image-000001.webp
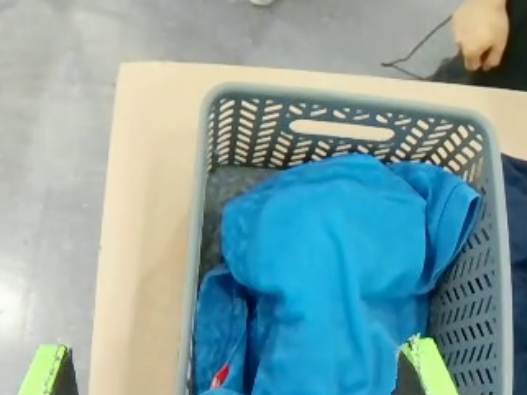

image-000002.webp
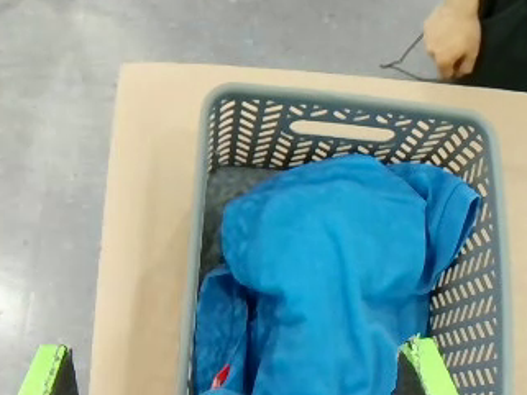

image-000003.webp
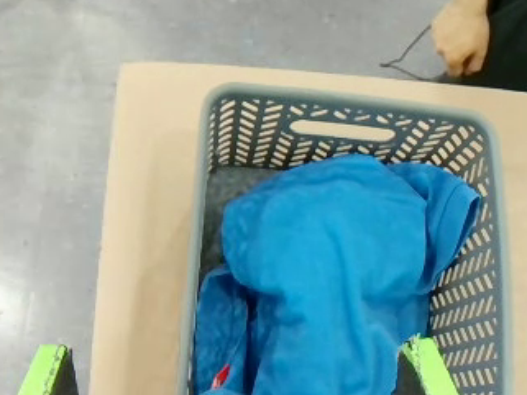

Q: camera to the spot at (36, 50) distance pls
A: Approximately 147 cm
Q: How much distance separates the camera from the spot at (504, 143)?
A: Approximately 58 cm
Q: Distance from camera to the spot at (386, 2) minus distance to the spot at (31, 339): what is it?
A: Approximately 47 cm
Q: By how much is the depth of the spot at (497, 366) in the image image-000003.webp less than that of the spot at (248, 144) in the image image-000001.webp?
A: 10 cm
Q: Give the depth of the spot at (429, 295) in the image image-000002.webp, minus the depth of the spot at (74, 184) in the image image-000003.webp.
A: -86 cm
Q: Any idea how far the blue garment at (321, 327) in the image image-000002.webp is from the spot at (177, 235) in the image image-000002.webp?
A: Approximately 16 cm
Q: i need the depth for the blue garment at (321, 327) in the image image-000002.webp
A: Approximately 40 cm
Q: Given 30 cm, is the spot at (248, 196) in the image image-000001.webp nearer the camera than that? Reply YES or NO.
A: NO
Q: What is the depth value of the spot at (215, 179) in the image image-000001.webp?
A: Approximately 51 cm
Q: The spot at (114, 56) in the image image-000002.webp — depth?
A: Approximately 150 cm
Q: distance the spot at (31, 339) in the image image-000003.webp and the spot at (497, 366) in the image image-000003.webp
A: Approximately 110 cm
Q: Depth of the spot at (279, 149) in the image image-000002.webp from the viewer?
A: Approximately 49 cm
